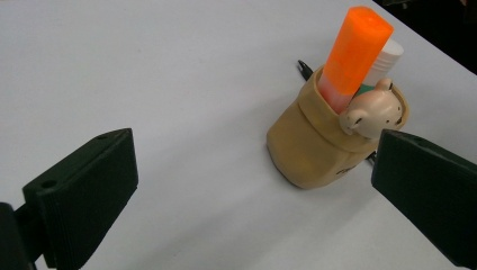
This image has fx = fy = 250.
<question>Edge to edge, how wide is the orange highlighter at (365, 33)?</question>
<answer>Around 0.9 inches</answer>
